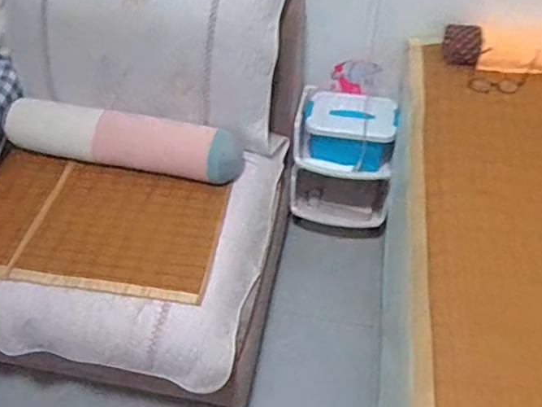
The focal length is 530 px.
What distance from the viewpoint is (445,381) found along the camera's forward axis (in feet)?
2.854

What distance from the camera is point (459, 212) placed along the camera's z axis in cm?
112.9

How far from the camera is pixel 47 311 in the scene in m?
1.177

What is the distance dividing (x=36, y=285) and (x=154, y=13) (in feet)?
2.505

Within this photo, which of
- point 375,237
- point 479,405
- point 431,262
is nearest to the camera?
point 479,405

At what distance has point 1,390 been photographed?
4.990 ft

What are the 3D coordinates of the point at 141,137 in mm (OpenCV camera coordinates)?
(-344, -176, 1386)

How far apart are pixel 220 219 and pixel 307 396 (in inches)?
21.02

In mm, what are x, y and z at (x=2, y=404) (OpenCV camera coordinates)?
(-787, 587, 1508)

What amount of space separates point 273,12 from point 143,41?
36.4 cm

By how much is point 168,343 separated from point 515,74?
3.627 feet

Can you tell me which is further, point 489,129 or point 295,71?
point 295,71

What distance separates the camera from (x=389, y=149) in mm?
1599

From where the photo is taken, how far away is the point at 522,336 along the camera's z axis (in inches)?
36.59

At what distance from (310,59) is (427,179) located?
0.645 meters

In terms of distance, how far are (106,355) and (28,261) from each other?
12.57 inches

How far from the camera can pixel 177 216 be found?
1.345m

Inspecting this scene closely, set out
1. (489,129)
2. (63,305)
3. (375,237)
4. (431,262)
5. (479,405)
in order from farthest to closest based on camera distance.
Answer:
(375,237)
(489,129)
(63,305)
(431,262)
(479,405)

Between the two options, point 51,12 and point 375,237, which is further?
point 375,237

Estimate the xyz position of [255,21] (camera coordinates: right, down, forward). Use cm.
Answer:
(-4.2, -47.0, 137.2)

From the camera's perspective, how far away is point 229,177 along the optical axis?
1.431 m

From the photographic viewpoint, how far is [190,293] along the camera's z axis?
117.4 centimetres

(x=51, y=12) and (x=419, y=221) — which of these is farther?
(x=51, y=12)
